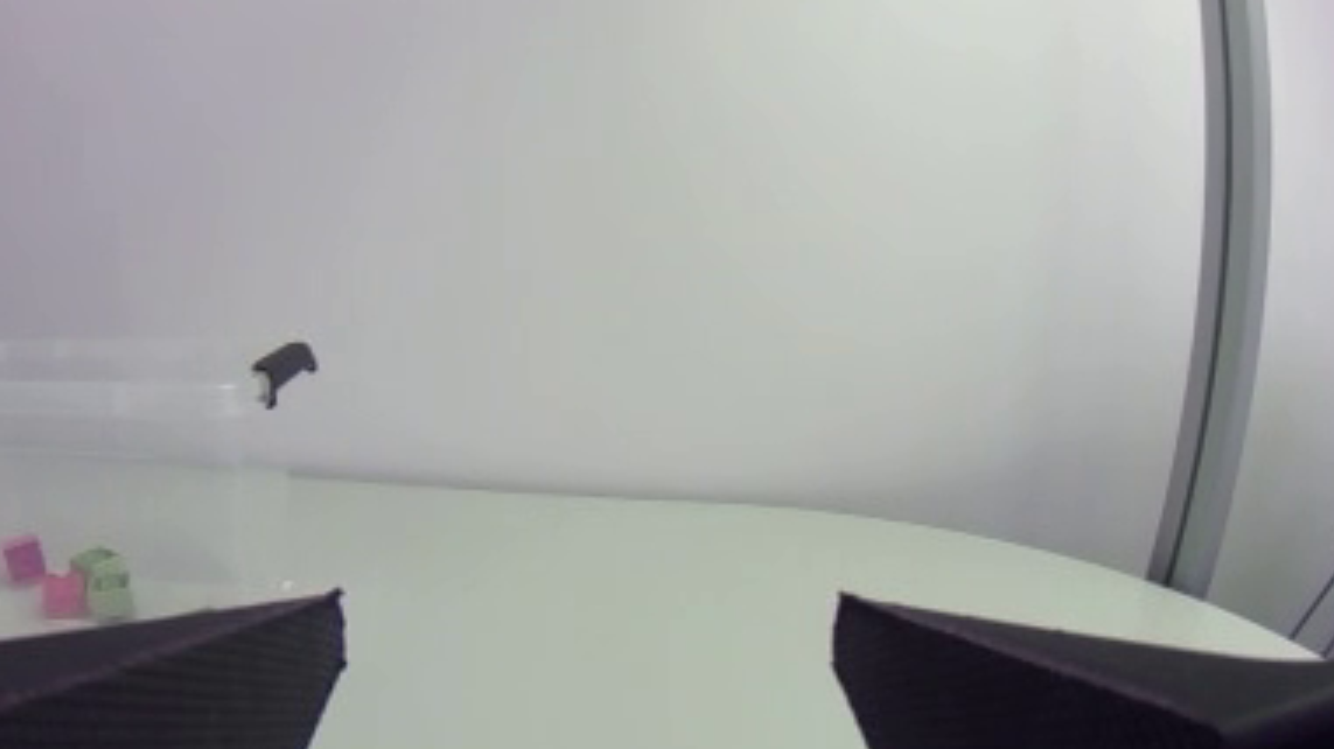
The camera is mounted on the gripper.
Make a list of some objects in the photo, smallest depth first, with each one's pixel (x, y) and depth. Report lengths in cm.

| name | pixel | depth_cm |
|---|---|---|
| pink block | [22, 558] | 37.9 |
| pink block | [64, 596] | 38.9 |

